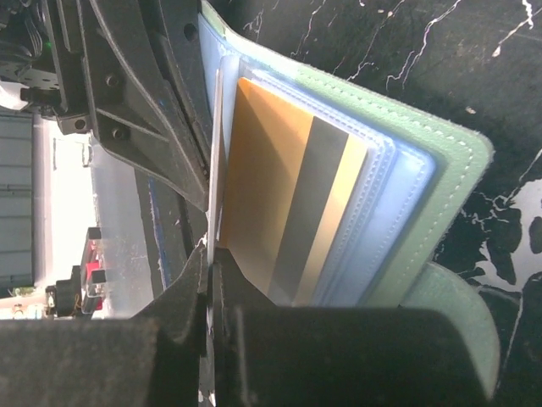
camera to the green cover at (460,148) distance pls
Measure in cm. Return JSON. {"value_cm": 8.6}
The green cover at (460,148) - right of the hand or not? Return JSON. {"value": true}
